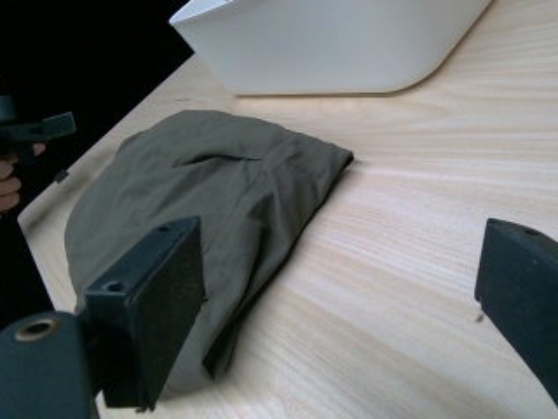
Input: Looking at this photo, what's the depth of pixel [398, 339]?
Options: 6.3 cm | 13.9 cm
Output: 13.9 cm
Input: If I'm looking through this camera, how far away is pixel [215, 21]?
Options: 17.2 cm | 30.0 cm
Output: 30.0 cm
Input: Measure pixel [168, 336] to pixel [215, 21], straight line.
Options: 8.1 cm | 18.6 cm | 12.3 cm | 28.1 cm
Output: 28.1 cm
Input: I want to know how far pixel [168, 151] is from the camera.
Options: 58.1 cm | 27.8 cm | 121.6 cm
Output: 27.8 cm
